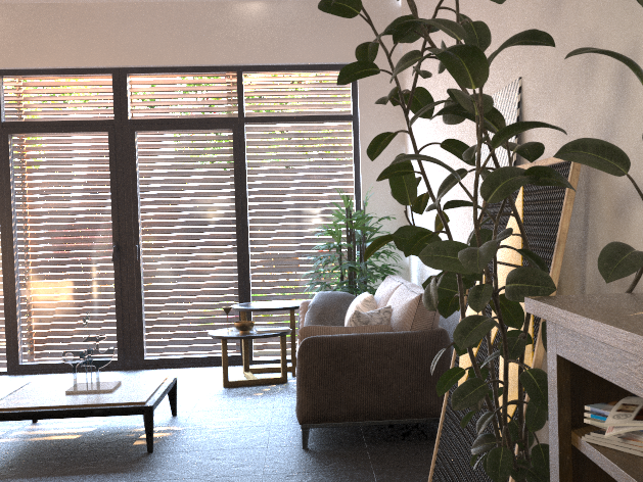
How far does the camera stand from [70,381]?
21.3 feet

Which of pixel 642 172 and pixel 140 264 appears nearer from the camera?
pixel 642 172

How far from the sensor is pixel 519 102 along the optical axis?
13.5 feet

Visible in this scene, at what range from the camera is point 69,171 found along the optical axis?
891 cm

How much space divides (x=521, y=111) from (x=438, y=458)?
1.78 m

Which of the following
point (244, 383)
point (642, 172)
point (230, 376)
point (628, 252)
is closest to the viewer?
point (628, 252)

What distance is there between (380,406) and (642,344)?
13.3 ft

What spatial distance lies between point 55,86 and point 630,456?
7.91 m

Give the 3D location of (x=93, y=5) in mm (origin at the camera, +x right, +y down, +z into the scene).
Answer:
(-2137, -2215, 8706)

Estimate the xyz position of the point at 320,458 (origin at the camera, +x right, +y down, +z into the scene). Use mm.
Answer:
(-5, 1268, 5272)

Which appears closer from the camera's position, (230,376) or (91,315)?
(230,376)

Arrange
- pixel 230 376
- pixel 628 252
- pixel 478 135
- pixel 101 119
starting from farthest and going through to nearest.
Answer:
pixel 101 119 → pixel 230 376 → pixel 478 135 → pixel 628 252

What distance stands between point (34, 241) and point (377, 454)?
493cm

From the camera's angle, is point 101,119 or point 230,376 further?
point 101,119

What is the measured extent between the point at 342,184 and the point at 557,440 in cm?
687

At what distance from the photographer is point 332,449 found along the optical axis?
5.45 meters

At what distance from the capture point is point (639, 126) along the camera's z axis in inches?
106

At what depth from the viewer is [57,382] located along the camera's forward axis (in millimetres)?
6458

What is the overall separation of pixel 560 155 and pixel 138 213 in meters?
7.01

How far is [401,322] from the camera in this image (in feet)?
18.6

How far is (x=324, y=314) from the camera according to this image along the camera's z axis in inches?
284

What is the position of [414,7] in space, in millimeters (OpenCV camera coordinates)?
(280, -701, 2715)

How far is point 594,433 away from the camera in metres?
2.03
